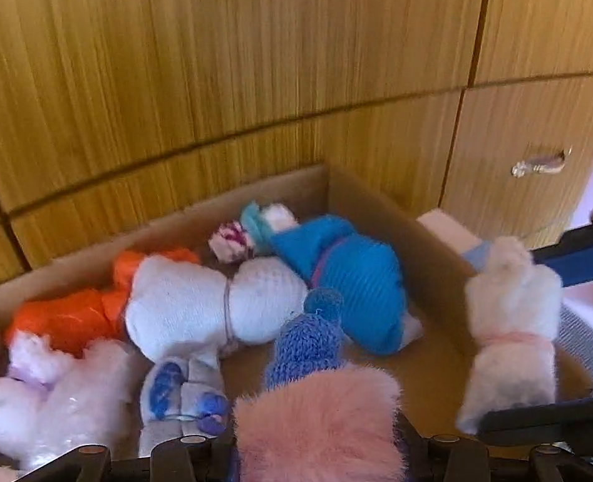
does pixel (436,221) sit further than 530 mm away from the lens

No.

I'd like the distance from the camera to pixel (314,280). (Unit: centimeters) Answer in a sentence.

In camera coordinates, pixel (314,280) has a depth of 24.5 cm.

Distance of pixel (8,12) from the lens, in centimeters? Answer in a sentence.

Pixel (8,12) appears at a camera distance of 15.9 cm.

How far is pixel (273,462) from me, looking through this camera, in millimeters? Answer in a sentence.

The distance between the lens and pixel (273,462) is 110 mm.

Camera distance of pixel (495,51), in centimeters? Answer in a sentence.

The distance between the lens and pixel (495,51) is 31.5 cm.

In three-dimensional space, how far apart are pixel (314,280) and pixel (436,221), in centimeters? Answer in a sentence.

The Euclidean distance from pixel (314,280) to pixel (436,221) measures 11.6 cm.

